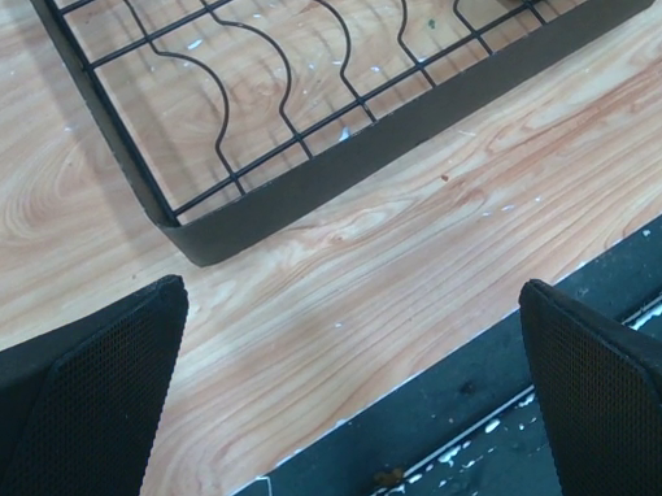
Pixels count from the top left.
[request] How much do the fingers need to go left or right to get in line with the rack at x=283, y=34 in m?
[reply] left: 0.041
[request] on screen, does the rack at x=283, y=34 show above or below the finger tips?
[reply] above
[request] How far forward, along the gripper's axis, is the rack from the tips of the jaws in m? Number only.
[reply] 0.197
